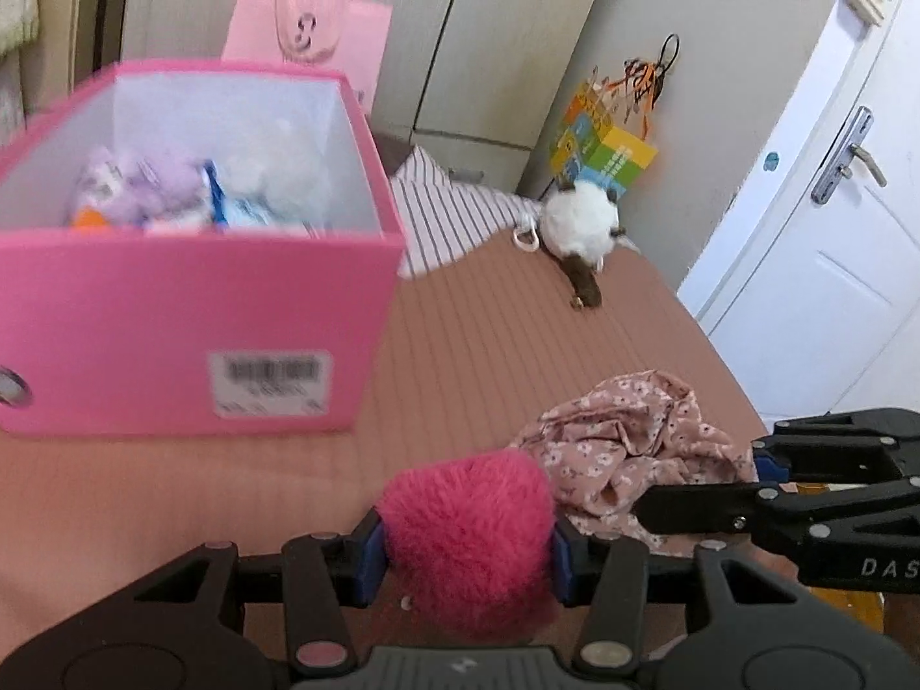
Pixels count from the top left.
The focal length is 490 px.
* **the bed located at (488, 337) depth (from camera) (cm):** 32
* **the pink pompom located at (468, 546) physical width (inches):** 2
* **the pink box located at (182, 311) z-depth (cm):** 15
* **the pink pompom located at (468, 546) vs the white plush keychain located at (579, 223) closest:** pink pompom
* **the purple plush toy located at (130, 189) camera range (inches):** 9
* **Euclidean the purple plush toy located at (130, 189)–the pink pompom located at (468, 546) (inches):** 12
